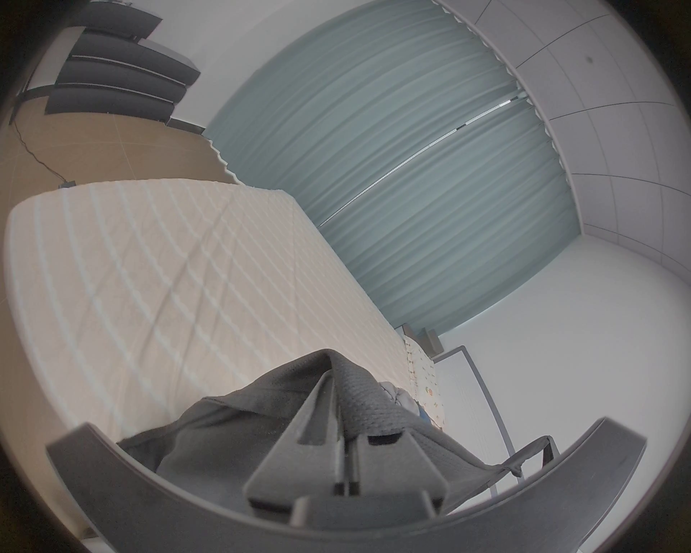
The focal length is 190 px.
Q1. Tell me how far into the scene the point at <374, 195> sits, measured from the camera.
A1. 1459 millimetres

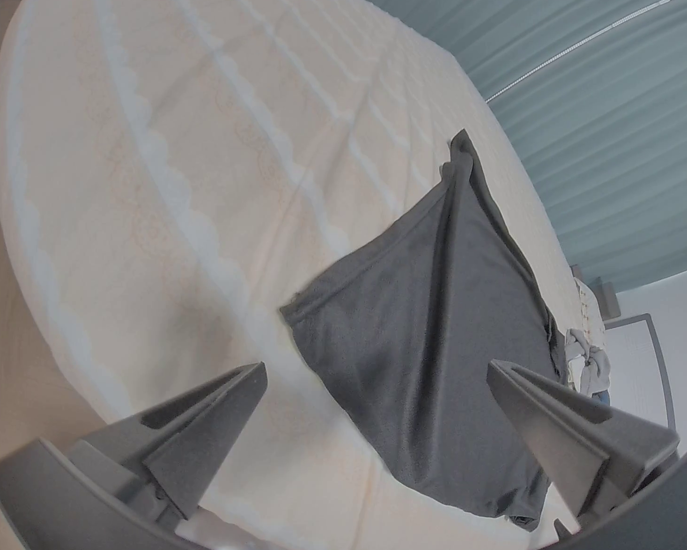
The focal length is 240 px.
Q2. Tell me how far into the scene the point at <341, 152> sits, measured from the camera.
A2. 181 millimetres

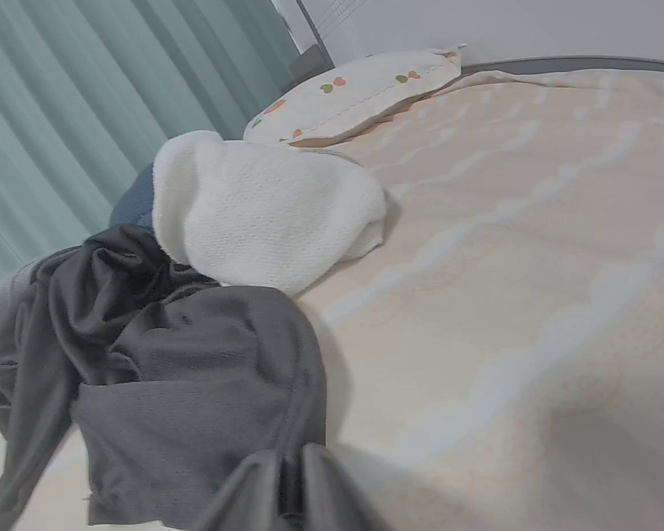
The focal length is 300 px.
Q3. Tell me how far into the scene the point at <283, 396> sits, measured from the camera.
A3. 99 millimetres

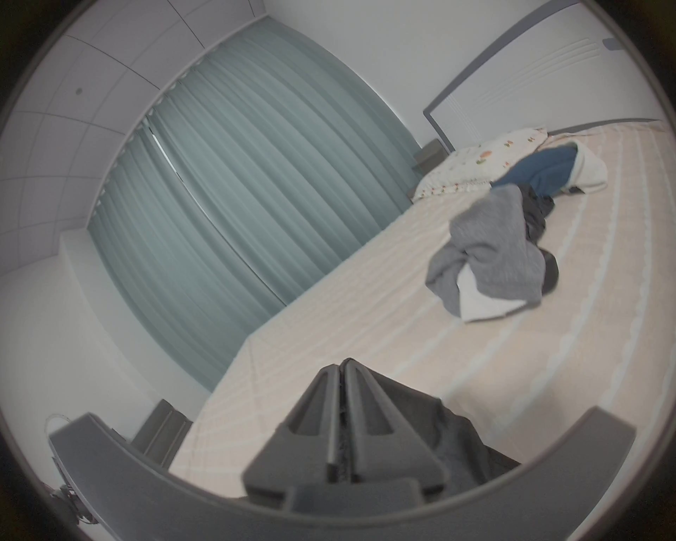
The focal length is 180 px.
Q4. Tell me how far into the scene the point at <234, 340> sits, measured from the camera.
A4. 1532 millimetres

